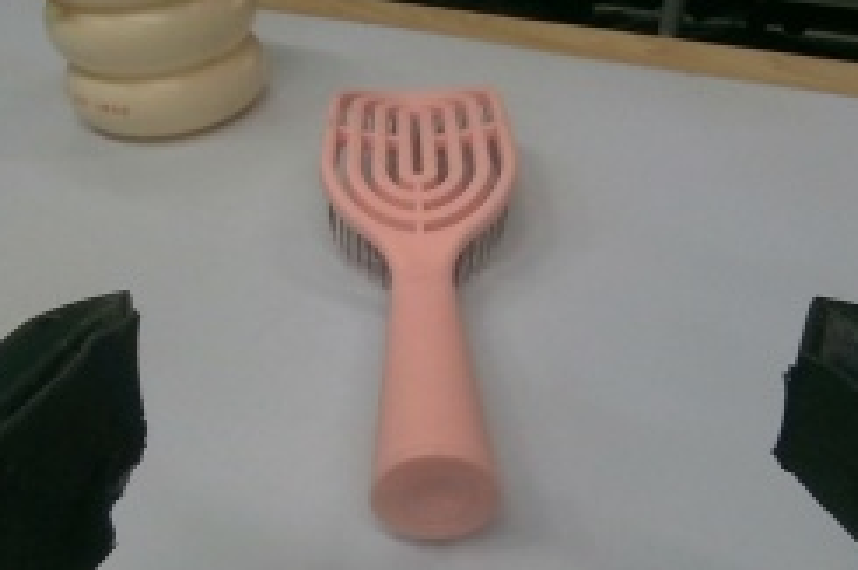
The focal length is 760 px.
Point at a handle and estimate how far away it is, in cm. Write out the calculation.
Location: (432, 494)
Edges: (383, 405), (481, 405)
Size in the image = 481 − 383 = 98 px
Real size ≈ 2.5 cm
Distance from the camera = focal length × real size ÷ size in the image = 760 × 2.5 ÷ 98 = 19.4 cm
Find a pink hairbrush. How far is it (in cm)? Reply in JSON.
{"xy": [418, 145], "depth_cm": 29.9}
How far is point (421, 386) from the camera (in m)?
0.195
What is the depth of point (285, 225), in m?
0.314
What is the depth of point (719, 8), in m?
1.793
